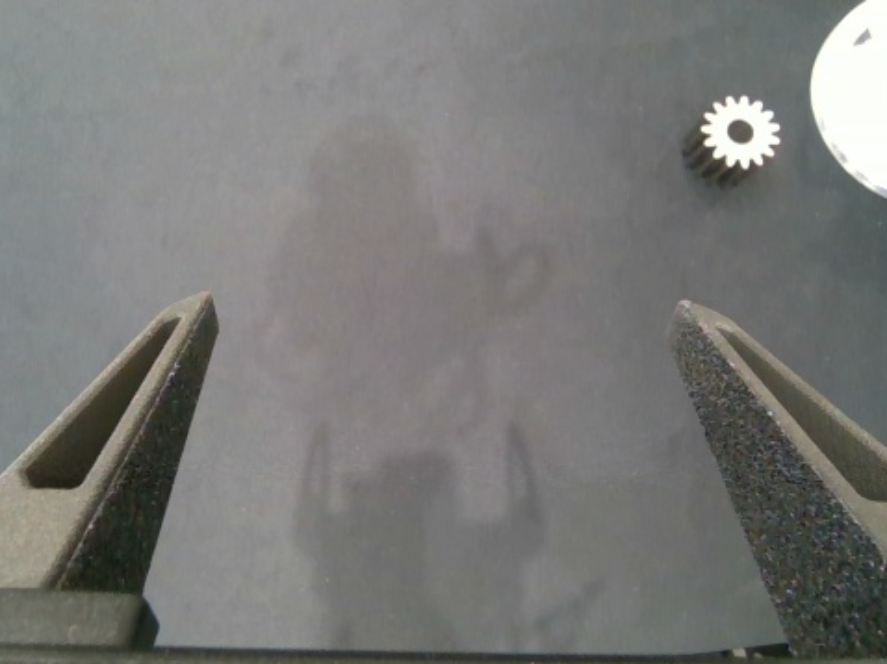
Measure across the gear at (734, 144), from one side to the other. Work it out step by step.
True size: about 4.1 cm
Edge pixels: (705, 114), (758, 168)
Size in the image = sqrt((758 - 705)^2 + (168 - 114)^2) = 76 px
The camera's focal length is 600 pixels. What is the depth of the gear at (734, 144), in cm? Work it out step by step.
Depth = focal length * true size / size in the image = 600 * 4.1 / 76 = 32.4 cm
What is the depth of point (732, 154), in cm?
32.4
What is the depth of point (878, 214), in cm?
34.4
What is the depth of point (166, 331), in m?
0.109
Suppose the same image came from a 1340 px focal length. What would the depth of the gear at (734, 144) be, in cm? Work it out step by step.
Depth = focal length * true size / size in the image = 1340 * 4.1 / 76 = 72.3 cm
